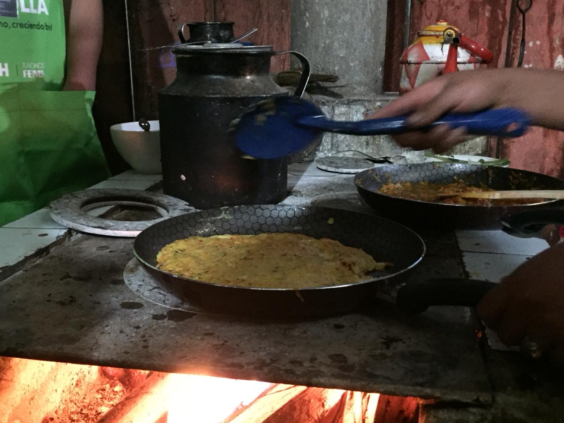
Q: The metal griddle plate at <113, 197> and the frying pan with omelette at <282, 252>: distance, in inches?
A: 11.7 in or so.
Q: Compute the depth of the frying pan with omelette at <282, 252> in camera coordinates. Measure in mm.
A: Its depth is about 777 mm.
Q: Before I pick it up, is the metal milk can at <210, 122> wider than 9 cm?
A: Yes
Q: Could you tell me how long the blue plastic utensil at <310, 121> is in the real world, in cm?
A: Maybe 28.7 cm.
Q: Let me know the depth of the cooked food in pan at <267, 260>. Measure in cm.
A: 75.5 cm, roughly.
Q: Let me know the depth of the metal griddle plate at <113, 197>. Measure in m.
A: 0.981 m, roughly.
